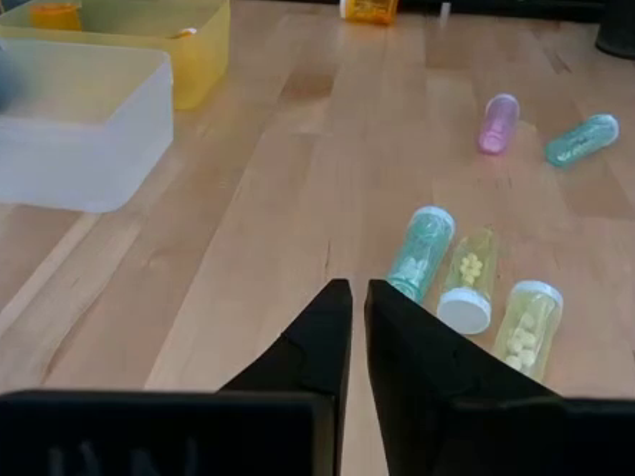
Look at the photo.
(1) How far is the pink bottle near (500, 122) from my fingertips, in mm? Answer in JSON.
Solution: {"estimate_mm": 331}
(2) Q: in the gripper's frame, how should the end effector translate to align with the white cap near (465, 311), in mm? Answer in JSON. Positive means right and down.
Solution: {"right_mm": 67, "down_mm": 70}
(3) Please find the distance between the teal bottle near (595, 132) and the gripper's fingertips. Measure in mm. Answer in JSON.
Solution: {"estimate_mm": 354}
